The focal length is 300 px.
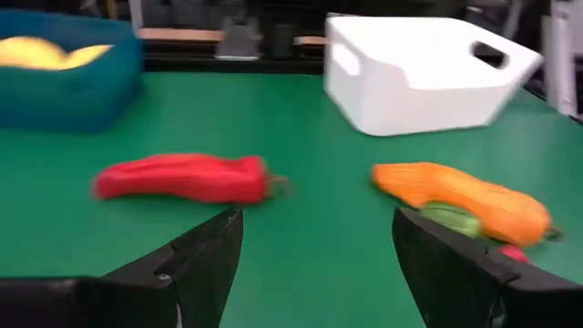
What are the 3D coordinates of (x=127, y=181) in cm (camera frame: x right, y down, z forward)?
(-11.6, 1.1, 20.5)

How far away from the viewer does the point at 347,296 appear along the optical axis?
17.9 centimetres

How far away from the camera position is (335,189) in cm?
24.8

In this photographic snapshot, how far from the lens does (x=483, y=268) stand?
0.063 m

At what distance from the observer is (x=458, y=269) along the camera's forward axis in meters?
0.071

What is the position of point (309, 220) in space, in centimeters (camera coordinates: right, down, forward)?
(1.1, 4.0, 22.1)

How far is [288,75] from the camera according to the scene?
0.408 m

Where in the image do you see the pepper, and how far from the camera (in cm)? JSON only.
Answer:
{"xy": [182, 178], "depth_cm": 20.3}

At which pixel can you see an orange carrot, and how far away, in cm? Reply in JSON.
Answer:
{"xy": [465, 196], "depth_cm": 21.4}

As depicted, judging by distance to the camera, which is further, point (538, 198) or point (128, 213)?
point (538, 198)

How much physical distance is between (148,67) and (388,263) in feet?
1.222

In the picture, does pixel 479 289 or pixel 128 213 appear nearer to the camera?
pixel 479 289

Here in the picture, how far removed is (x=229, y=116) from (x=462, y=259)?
28.3 cm

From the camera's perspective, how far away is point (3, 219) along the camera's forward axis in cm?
20.0

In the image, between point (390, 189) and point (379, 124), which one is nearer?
point (390, 189)

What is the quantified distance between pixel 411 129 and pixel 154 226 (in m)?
0.262

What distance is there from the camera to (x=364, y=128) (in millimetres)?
304

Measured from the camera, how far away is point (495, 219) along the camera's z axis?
205mm

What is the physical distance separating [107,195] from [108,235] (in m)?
0.032
